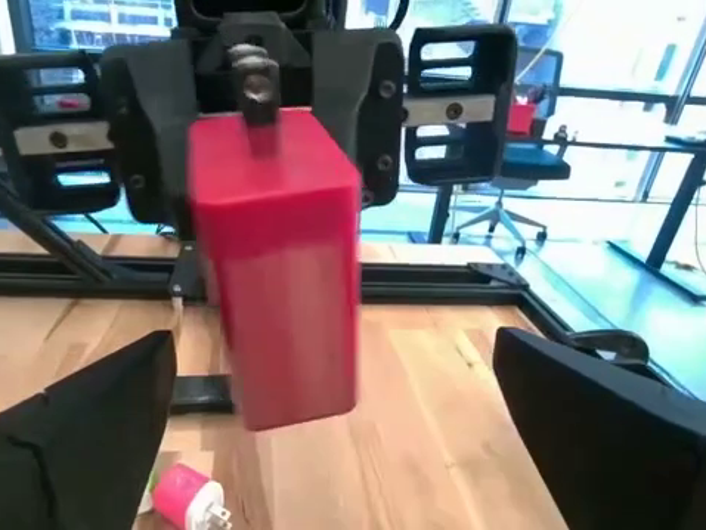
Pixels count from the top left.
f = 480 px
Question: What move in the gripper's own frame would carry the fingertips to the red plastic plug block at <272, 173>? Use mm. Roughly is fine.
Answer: 15 millimetres left, 42 millimetres up, 14 millimetres back

